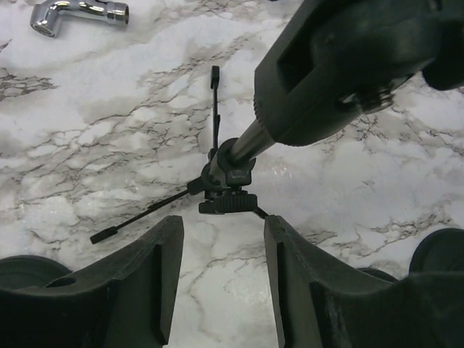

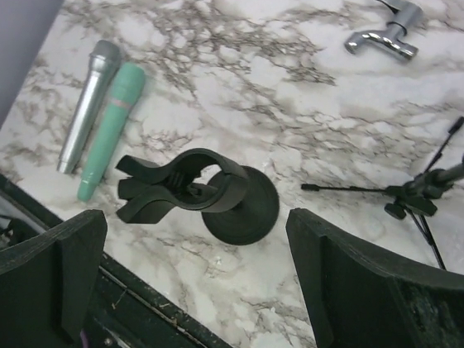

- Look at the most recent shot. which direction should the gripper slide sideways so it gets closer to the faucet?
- Right
